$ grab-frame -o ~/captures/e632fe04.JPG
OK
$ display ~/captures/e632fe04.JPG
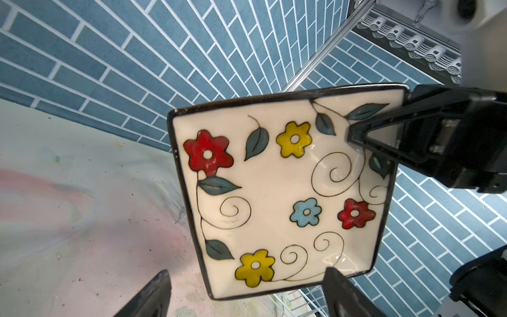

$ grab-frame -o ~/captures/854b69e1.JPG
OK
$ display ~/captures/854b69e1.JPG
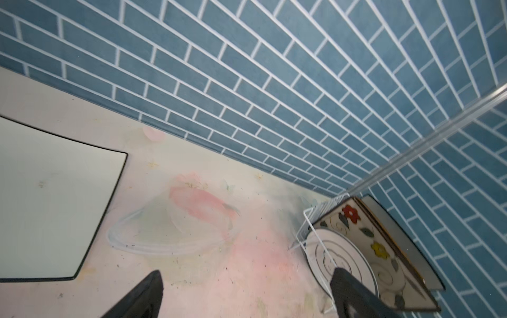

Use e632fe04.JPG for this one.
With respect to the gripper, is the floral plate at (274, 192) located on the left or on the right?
My answer: right.
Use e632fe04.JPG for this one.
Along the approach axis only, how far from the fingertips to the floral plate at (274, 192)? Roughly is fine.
The floral plate at (274, 192): 81mm.
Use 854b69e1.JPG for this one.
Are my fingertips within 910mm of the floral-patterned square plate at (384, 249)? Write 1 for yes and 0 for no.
1
